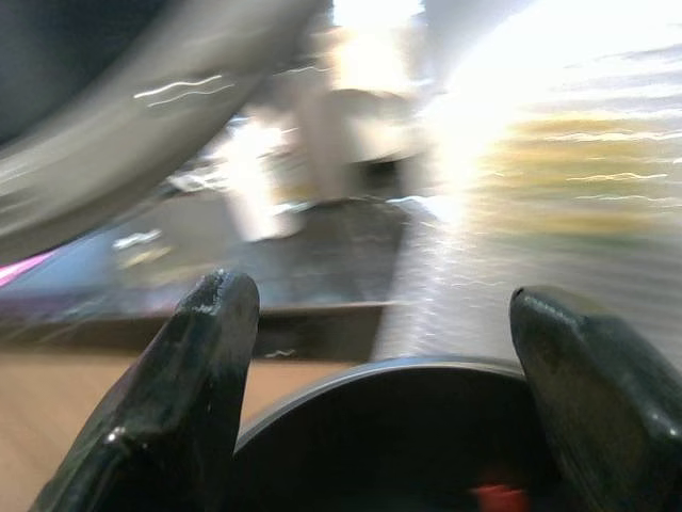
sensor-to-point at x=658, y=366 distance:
64 millimeters
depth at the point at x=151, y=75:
131 millimeters
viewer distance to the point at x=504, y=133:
204 millimeters
